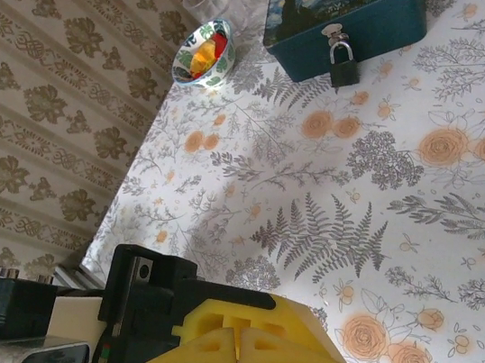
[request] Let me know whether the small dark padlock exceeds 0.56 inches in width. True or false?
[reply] True.
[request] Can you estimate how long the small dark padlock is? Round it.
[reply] Roughly 2 inches.
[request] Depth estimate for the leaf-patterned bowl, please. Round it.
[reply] Maybe 22 inches.
